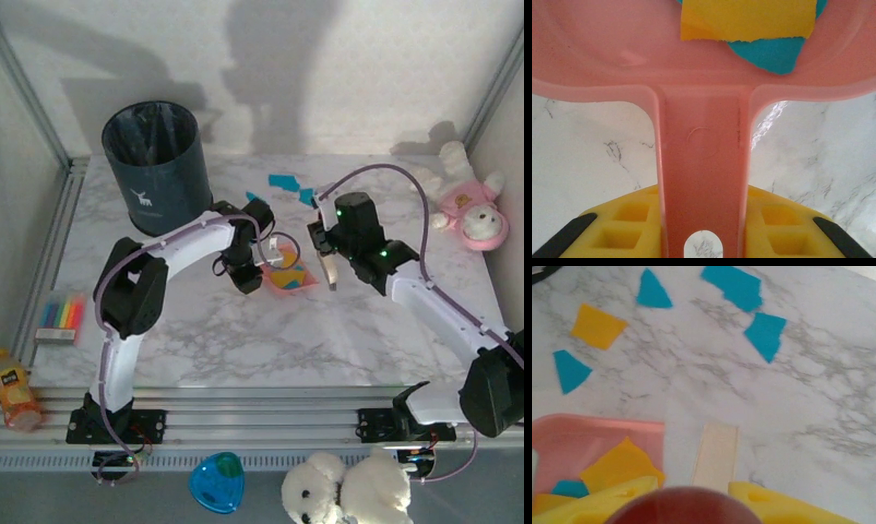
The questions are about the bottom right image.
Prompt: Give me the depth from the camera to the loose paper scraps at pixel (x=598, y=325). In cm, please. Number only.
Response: 36

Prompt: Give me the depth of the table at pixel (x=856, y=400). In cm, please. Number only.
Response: 36

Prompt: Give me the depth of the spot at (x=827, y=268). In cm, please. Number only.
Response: 45

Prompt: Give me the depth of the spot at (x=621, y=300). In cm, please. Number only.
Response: 38

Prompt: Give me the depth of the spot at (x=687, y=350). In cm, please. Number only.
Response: 36

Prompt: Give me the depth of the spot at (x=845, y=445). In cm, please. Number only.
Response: 34

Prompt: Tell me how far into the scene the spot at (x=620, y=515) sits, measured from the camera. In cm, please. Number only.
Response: 7

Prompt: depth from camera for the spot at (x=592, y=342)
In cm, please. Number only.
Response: 35

